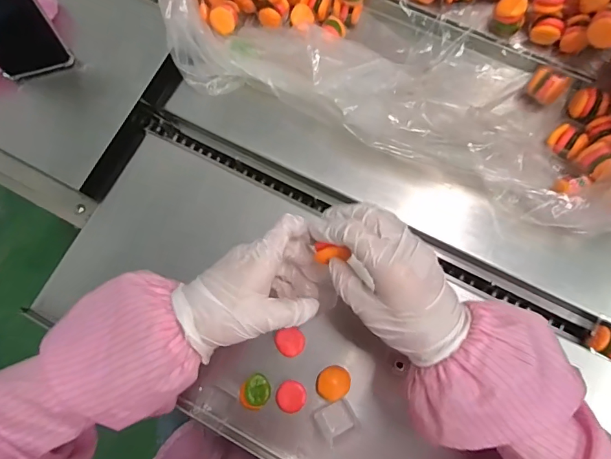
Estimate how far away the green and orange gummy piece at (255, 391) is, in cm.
40.9
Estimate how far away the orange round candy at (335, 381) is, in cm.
40.9
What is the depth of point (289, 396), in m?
0.408
